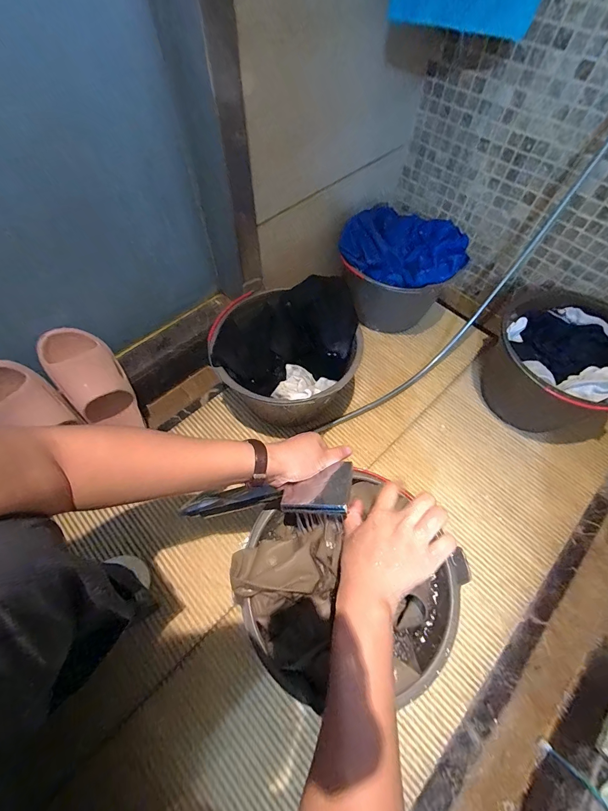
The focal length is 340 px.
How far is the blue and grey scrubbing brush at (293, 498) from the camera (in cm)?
45.4
